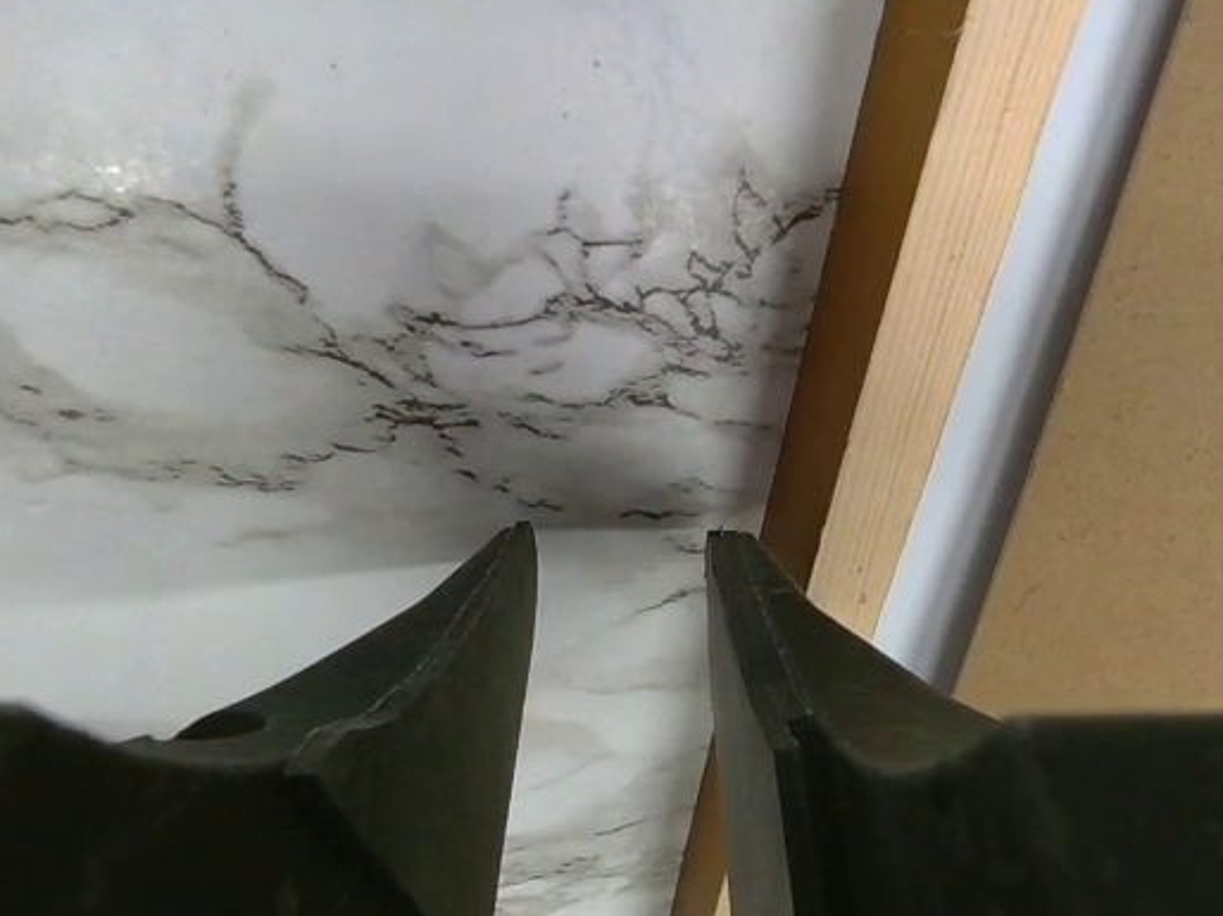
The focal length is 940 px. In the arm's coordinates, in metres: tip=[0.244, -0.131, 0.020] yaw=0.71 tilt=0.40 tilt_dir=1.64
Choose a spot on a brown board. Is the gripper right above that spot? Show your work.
Brown board: pixel (1214, 550)
Spot straight below the gripper: (616, 522)
Gap right in the picture ≈ 0.120 m
Gap up in the picture ≈ -0.024 m
Picture right, in the arm's axes = (cos(yaw), sin(yaw)) = (cos(0.71), sin(0.71)) = (0.758, 0.652)
Picture up, in the arm's axes = (-sin(yaw), cos(yaw)) = (-0.652, 0.758)
Move = gap right × picture right + gap up × picture up = 0.120 × (0.758, 0.652) + (-0.024) × (-0.652, 0.758) = (0.107, 0.060) m
New position = tip + move = (0.244, -0.131) + (0.107, 0.060) = (0.351, -0.071) m
Distance to move = √(0.107² + 0.060²) = 0.123 m
Lined up (within 0.02 m)? 0.123 ≥ 0.02, so no
